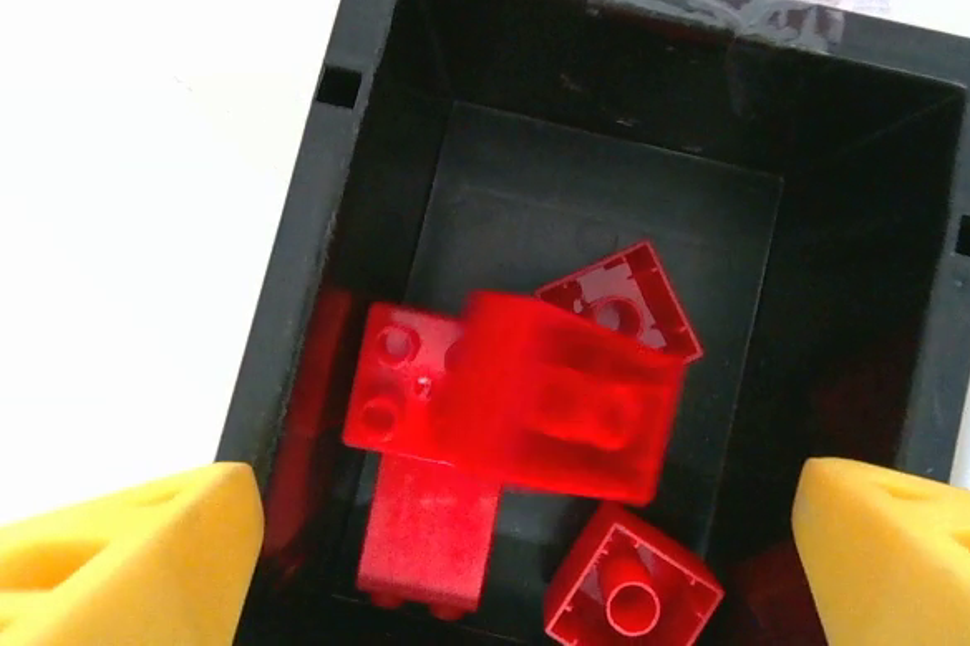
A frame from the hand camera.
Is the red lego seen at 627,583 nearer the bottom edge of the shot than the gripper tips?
yes
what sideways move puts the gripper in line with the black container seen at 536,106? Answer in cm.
0.4 cm to the right
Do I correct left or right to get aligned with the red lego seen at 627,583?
right
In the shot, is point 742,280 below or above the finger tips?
above
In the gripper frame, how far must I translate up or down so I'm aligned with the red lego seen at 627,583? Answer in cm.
6.6 cm down
